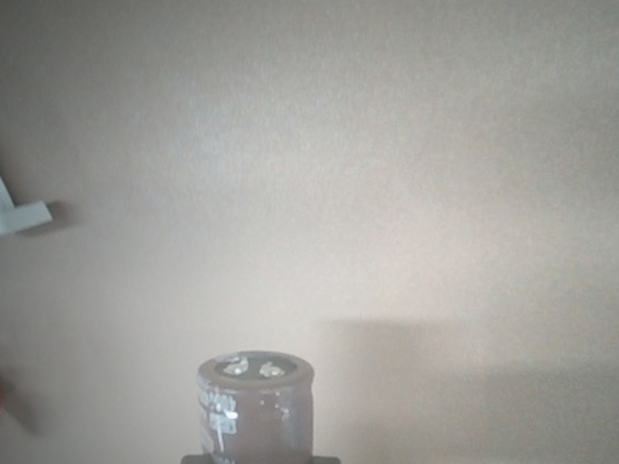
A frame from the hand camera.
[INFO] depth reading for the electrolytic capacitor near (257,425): 14.0cm.
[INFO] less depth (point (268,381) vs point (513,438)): Point (268,381).
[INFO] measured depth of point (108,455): 23.6cm.
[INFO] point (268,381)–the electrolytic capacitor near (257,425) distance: 1.1cm.
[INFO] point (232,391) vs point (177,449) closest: Point (232,391).
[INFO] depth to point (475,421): 19.5cm.
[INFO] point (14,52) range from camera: 21.8cm.
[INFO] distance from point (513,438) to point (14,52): 21.7cm.
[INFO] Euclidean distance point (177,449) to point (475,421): 11.3cm.
